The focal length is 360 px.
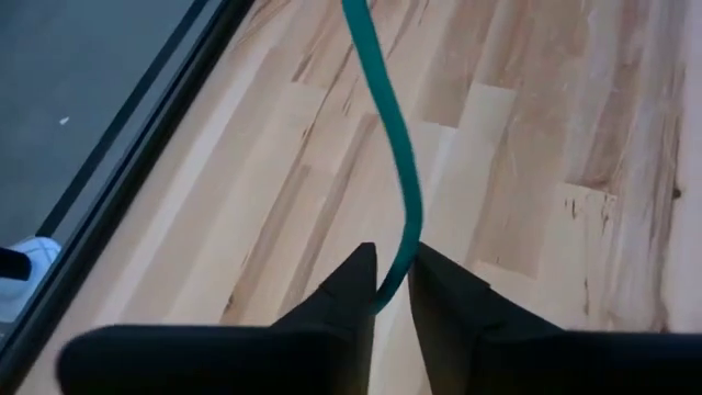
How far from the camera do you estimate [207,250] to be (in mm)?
312

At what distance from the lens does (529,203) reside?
0.922 feet

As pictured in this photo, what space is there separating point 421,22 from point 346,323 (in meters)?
0.378

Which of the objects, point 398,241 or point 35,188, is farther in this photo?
point 35,188

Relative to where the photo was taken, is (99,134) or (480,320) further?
(99,134)

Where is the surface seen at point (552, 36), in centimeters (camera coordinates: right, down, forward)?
(18.9, -15.7, 33.6)

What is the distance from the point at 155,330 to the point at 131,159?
0.372m

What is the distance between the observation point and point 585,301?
24.9cm

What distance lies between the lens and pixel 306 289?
0.284 metres

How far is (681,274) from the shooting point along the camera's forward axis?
0.805 feet

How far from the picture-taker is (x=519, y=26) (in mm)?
346

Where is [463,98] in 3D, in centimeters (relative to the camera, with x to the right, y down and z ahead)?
(10.1, -9.5, 32.7)

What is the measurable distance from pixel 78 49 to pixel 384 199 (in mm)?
2170

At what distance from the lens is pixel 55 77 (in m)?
1.711

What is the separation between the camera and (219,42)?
39.9 cm

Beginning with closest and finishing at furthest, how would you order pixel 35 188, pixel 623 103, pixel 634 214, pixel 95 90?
pixel 634 214
pixel 623 103
pixel 35 188
pixel 95 90

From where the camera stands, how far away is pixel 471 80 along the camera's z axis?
0.332 meters

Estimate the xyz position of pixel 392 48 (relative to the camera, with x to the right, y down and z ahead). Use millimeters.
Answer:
(39, -155, 362)

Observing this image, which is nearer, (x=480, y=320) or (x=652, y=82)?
(x=480, y=320)

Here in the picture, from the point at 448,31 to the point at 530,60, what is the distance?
0.086 metres

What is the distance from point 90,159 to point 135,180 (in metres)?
1.445

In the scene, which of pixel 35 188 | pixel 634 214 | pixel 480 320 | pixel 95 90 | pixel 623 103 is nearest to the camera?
pixel 480 320

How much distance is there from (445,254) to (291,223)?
0.132m
